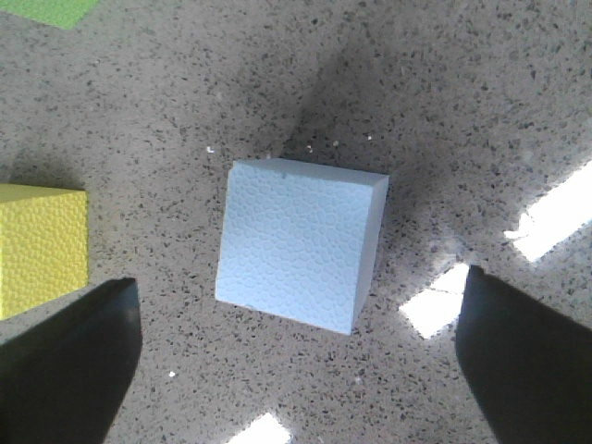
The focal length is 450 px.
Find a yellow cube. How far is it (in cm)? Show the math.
Location: (42, 244)
Edges: (44, 187), (44, 302)
Size in pixels = 302 - 187 = 115 px
Physical size ≈ 6.5 cm
Distance from the camera = focal length * physical size / size in pixels = 450 * 6.5 / 115 = 25.4 cm
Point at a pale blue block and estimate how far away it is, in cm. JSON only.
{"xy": [296, 242], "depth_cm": 17.8}
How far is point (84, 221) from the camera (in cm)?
27.6
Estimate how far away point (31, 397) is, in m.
0.065
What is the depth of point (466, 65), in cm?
20.9
